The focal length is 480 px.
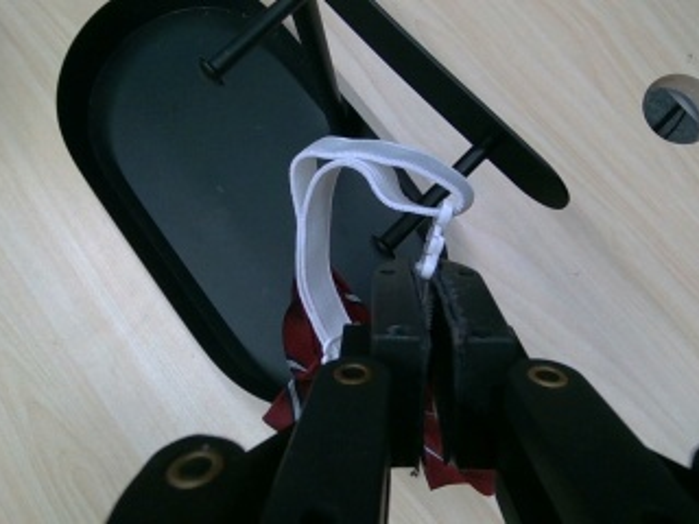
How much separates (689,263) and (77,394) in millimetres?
392

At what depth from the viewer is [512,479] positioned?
67 mm

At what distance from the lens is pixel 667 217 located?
290 millimetres

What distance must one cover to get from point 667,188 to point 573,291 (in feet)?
0.303

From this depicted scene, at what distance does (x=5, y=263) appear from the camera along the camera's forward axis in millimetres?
323

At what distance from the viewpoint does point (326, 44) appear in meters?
0.214

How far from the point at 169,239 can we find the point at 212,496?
284 millimetres

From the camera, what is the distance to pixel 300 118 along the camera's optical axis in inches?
12.44

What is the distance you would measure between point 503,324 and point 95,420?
0.303 m

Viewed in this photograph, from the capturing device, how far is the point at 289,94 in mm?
319

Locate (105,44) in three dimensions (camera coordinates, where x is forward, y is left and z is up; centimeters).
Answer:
(32.3, 16.1, 14.5)

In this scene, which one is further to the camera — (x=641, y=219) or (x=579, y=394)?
(x=641, y=219)

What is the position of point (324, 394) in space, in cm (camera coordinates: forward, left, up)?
(6.6, 0.3, -1.8)

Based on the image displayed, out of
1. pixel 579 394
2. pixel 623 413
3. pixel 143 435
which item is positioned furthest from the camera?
pixel 143 435

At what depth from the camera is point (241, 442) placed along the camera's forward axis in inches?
11.48

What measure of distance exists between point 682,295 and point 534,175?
0.770ft

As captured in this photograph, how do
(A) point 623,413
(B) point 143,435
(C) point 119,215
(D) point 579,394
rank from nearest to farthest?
(D) point 579,394 → (A) point 623,413 → (B) point 143,435 → (C) point 119,215

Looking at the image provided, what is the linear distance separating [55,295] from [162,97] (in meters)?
0.149

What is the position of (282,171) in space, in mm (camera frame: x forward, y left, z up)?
(313, 43, 59)

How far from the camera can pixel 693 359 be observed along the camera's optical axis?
0.277 m

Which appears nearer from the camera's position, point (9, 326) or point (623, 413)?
point (623, 413)

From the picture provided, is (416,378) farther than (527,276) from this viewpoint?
No

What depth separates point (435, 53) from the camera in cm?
31.9
